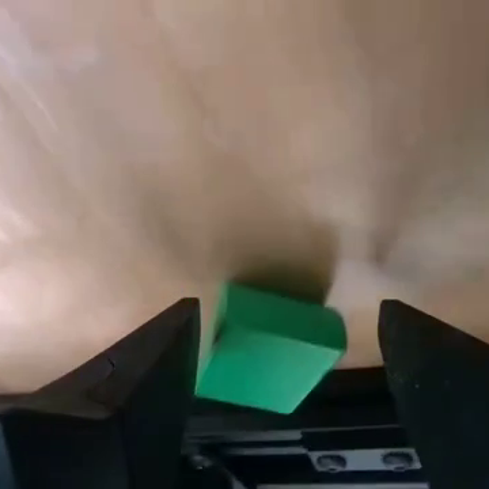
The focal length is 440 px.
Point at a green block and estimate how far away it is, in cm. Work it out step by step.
Pixel: (266, 345)
Endpoints: (215, 336), (329, 371)
Apparent size = √((329 - 215)² + (371 - 336)²) = 119 px
True size ≈ 3.0 cm
Depth = focal length × true size / apparent size = 440 × 3.0 / 119 = 11.1 cm
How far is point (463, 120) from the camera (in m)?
0.08
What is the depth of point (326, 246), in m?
0.10
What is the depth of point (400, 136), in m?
0.08
